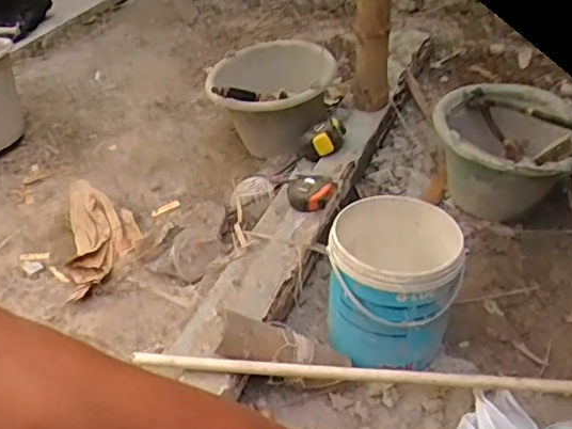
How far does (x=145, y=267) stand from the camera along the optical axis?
104.6 centimetres

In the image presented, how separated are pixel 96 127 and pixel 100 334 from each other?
0.645 m

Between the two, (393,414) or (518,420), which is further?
(393,414)

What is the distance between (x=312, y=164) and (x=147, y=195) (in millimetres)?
329

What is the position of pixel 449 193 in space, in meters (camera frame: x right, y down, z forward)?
(0.308, -0.039, 1.166)

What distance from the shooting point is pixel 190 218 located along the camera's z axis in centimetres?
111.8

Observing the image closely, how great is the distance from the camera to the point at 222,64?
127.6 cm

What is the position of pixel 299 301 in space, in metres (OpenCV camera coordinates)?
(0.021, 0.135, 0.961)

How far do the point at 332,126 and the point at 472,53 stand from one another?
2.356ft

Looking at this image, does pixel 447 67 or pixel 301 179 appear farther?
pixel 447 67

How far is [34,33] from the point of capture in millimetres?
1898

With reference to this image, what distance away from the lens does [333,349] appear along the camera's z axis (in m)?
0.870

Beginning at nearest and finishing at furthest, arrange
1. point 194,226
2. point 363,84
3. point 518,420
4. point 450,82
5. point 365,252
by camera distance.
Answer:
point 518,420 < point 365,252 < point 194,226 < point 363,84 < point 450,82

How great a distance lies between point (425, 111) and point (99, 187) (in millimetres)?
717

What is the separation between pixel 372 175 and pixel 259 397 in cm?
54.6

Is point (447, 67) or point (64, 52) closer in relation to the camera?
point (447, 67)

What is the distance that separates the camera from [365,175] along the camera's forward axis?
1233mm

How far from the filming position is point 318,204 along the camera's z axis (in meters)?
1.026

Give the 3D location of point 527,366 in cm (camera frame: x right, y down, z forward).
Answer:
(32.5, 20.5, 83.5)

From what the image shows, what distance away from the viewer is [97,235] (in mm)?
1120

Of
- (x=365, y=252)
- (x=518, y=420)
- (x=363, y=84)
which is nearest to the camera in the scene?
(x=518, y=420)

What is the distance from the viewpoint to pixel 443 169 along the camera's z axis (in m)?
1.231

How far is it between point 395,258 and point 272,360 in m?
0.277
